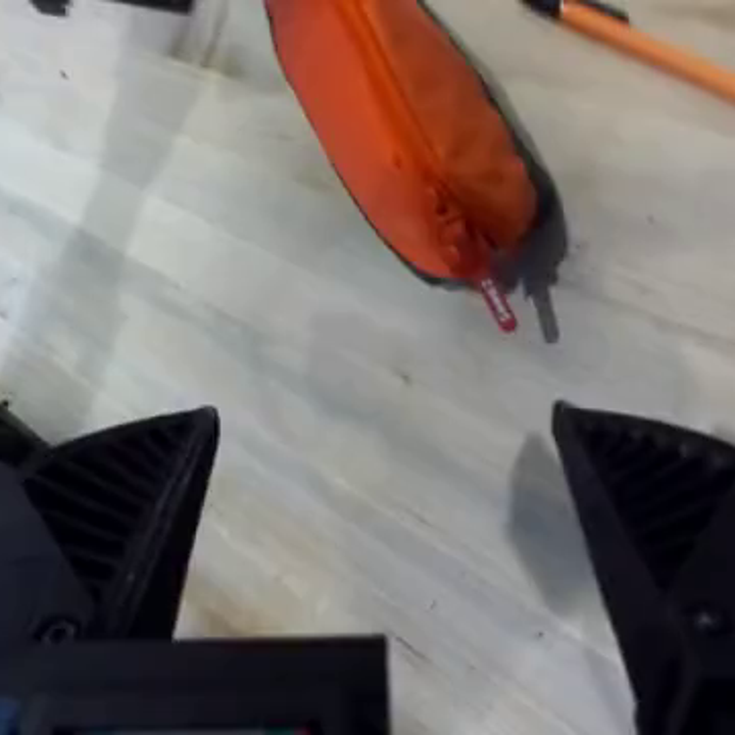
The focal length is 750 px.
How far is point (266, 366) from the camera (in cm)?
44.8
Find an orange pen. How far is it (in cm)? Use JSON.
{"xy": [623, 39], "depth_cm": 35.5}
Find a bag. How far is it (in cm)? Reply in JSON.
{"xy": [415, 133], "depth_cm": 30.6}
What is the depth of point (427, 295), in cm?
39.9
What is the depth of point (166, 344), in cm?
49.2
